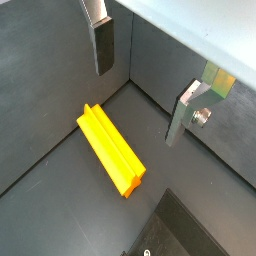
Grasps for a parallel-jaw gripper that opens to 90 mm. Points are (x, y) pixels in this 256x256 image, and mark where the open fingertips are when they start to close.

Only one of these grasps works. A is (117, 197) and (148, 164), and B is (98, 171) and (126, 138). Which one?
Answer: B

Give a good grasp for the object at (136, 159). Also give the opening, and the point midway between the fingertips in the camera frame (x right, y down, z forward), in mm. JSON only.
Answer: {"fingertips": [[92, 162], [123, 134]], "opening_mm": 74, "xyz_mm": [-31, 27, 303]}

